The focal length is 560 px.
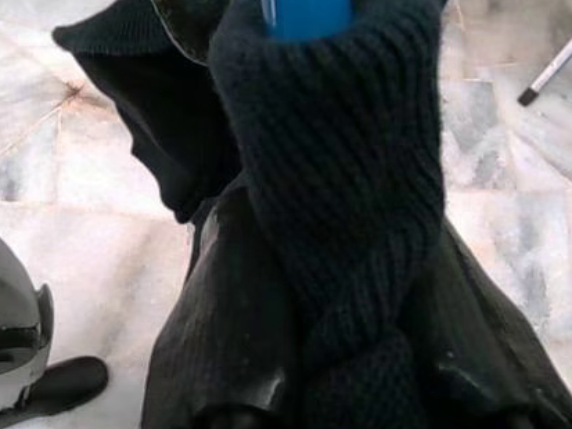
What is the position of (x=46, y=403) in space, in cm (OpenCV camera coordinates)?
(-31.9, 25.1, 71.8)

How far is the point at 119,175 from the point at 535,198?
2.350 ft

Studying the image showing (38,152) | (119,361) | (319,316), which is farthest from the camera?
(38,152)

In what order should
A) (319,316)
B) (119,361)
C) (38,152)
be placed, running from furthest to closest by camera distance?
(38,152) > (119,361) > (319,316)

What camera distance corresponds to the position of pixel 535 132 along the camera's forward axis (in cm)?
106.5

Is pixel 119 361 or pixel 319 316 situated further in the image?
pixel 119 361

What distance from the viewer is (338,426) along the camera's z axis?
0.200 feet

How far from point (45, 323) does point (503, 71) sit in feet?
3.243

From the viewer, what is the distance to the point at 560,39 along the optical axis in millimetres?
1189

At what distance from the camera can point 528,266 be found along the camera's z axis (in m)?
0.930

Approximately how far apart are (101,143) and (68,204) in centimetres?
13.0

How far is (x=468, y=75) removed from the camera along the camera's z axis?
1123 millimetres

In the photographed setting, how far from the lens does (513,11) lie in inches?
48.13

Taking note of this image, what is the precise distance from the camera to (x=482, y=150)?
1.037m

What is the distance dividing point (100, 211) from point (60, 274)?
0.125 meters

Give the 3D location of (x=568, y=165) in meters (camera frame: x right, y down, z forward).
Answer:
(0.505, -0.087, 1.033)

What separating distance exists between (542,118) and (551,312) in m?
0.387

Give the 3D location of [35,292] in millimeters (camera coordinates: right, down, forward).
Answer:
(-211, 66, 460)

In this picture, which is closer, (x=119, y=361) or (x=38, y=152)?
(x=119, y=361)

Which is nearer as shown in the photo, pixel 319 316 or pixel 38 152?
pixel 319 316

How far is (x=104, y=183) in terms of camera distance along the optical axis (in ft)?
3.075

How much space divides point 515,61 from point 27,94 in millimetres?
938

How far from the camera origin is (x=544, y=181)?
1013 mm
